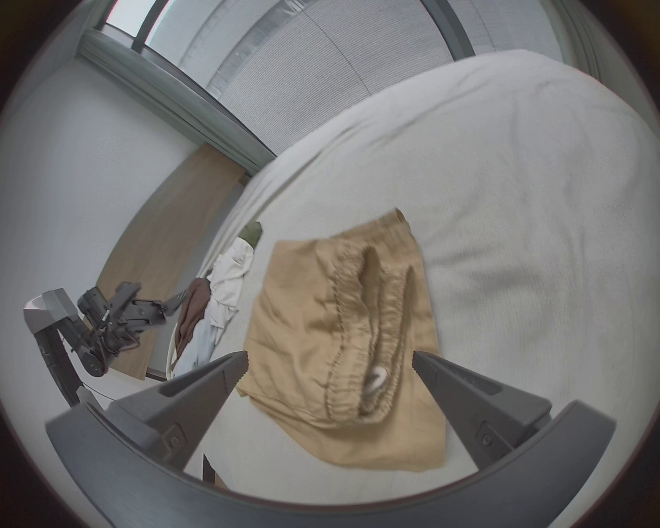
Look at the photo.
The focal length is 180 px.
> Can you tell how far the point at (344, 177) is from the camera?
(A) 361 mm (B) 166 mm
(A) 361 mm
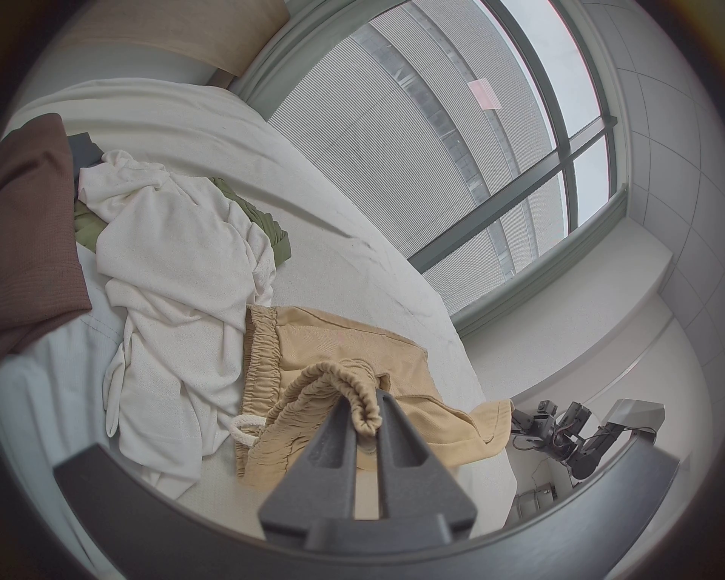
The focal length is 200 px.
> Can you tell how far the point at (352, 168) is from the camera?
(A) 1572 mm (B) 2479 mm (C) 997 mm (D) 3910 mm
(C) 997 mm
